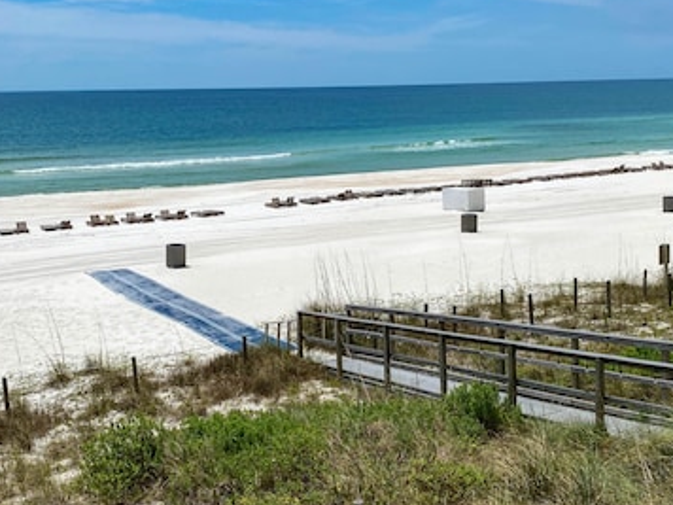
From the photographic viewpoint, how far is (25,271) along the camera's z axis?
83.5ft

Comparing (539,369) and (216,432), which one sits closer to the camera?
(216,432)

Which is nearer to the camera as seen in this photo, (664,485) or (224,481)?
(664,485)

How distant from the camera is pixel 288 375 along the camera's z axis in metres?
13.5

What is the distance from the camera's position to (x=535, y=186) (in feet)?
150

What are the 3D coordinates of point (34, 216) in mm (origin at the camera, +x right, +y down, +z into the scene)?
(-12251, -1457, 39524)

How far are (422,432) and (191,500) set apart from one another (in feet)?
7.15

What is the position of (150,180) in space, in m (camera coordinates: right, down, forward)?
(-11.28, -4.35, 58.92)

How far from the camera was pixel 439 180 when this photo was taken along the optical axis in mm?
54076

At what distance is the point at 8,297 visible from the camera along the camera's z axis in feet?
72.0

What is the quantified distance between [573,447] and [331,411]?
2797mm

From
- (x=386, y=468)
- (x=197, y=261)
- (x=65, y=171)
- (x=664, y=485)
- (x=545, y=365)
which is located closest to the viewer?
(x=664, y=485)

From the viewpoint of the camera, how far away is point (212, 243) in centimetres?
2934

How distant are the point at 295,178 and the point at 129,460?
162 ft

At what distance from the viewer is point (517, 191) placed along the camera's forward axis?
4296cm

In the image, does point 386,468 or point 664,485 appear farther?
point 386,468

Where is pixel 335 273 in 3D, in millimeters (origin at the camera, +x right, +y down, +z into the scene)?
(-24, 501, 23393)

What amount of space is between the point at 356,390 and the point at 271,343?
3.83 meters

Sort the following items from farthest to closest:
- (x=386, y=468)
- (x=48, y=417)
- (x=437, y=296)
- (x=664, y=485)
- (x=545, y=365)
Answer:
(x=437, y=296)
(x=48, y=417)
(x=545, y=365)
(x=386, y=468)
(x=664, y=485)

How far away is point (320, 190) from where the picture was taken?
161 feet

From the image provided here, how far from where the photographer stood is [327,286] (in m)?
21.6

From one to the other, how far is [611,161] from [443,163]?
1153 cm

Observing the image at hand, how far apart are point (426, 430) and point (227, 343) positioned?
8365 mm
